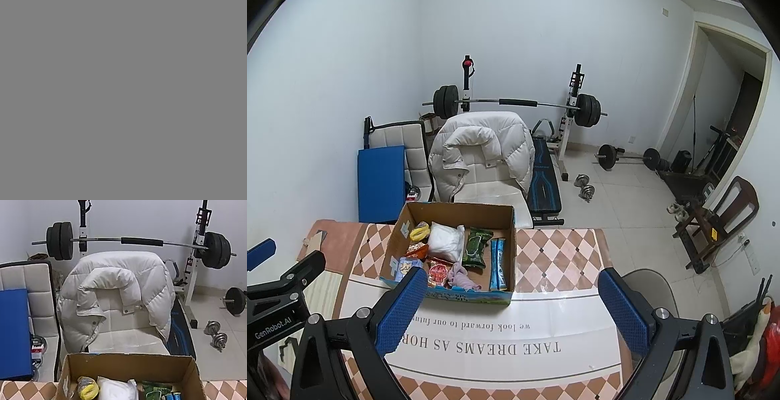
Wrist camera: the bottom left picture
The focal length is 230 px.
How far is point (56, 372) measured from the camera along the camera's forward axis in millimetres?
976

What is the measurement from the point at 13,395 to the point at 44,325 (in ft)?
1.997

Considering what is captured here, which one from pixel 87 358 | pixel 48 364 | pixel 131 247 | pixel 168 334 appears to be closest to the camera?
pixel 87 358

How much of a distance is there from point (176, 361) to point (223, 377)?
119.9 centimetres

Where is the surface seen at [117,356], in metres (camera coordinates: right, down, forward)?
(-0.015, 0.135, 0.541)

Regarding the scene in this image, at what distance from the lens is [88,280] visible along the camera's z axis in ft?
3.305

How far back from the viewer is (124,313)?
3.859ft

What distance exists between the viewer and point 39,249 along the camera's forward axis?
1.913 meters

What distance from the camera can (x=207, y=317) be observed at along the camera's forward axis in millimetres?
2115

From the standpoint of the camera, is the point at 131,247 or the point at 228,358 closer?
the point at 228,358

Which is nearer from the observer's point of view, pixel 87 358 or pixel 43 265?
pixel 87 358

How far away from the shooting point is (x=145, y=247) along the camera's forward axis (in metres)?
2.106

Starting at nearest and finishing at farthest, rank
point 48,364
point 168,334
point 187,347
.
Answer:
point 48,364 < point 168,334 < point 187,347

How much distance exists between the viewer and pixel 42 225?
1.880m

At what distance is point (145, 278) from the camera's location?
1108 millimetres

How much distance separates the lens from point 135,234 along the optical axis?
2042 millimetres

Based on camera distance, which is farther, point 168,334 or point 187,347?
point 187,347

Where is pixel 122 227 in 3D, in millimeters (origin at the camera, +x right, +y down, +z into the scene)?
(9, -650, 1993)

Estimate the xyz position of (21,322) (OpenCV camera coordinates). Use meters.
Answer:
(-0.453, 0.086, 0.960)

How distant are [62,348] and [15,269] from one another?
19.58 inches

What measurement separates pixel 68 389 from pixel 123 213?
170.9cm

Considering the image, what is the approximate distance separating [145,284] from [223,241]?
1.014 m

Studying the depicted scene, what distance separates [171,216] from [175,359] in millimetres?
1708
